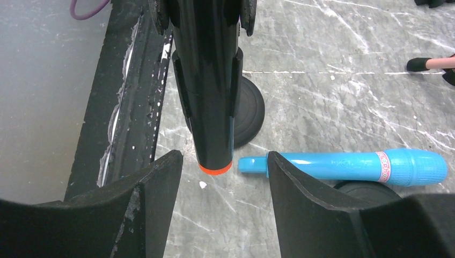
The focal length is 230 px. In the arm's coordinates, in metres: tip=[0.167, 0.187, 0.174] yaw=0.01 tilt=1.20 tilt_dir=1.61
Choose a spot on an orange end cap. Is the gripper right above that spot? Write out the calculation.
Orange end cap: pixel (217, 172)
Going straight down, the gripper lands at: (230, 170)
Gap right in the image: about -0.011 m
Gap up in the image: about -0.002 m
Image right, in the arm's axes = (cos(yaw), sin(yaw)) = (cos(0.01), sin(0.01)) = (1.000, 0.010)
Image up, in the arm's axes = (-sin(yaw), cos(yaw)) = (-0.010, 1.000)
Move = gap right * image right + gap up * image up = -0.011 * (1.000, 0.010) + (-0.002) * (-0.010, 1.000) = (-0.011, -0.002) m
Target = tip + move = (0.167, 0.187) + (-0.011, -0.002) = (0.156, 0.185) m
Length of the move = sqrt((-0.011)^2 + (-0.002)^2) = 0.011 m
Lined up (within 0.02 m)? 0.011 < 0.02, so yes
